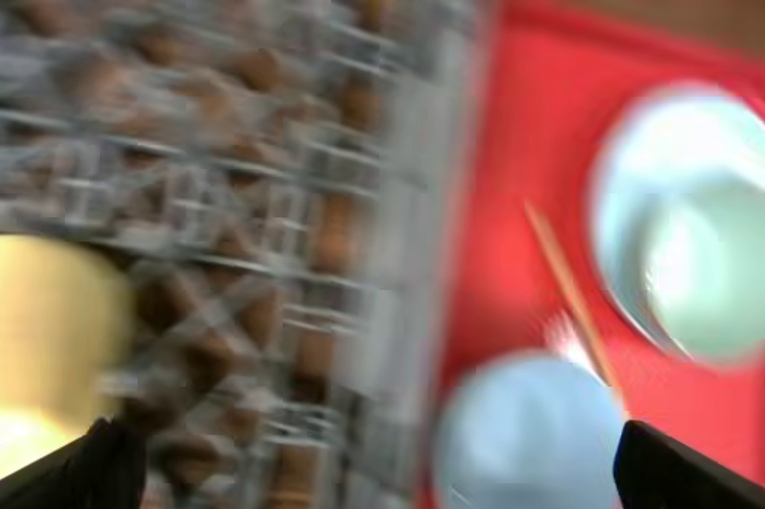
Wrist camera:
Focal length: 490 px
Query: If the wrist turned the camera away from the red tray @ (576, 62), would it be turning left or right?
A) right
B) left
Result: B
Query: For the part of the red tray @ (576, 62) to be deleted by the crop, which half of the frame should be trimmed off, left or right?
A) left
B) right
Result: B
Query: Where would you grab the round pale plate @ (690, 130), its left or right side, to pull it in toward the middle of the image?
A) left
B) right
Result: A
